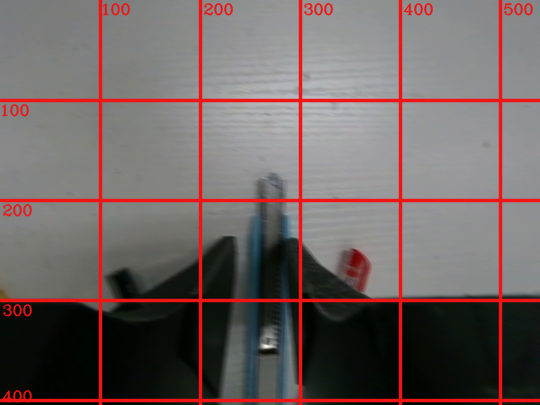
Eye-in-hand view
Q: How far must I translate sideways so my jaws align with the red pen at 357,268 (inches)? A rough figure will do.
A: Right by 2 inches
